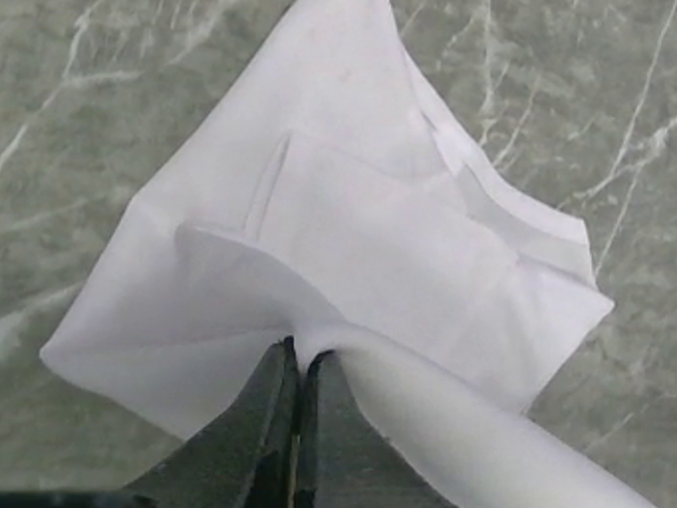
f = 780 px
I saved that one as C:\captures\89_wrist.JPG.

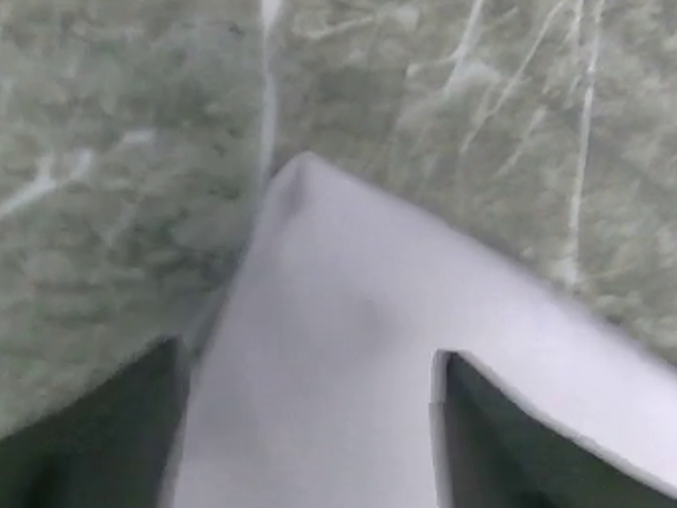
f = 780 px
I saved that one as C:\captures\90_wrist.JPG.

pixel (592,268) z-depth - 26 cm
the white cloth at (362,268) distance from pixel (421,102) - 5 cm
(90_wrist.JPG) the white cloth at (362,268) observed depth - 22 cm
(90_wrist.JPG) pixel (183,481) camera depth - 21 cm
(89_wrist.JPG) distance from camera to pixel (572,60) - 43 cm
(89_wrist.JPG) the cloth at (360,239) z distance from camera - 35 cm
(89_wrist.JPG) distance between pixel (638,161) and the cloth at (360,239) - 21 cm
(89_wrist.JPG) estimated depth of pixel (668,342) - 49 cm
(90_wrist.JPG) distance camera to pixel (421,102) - 22 cm
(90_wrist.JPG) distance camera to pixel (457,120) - 23 cm
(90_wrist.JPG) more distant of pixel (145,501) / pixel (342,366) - pixel (342,366)
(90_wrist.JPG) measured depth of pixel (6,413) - 19 cm
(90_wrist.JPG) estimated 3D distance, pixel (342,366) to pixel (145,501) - 11 cm
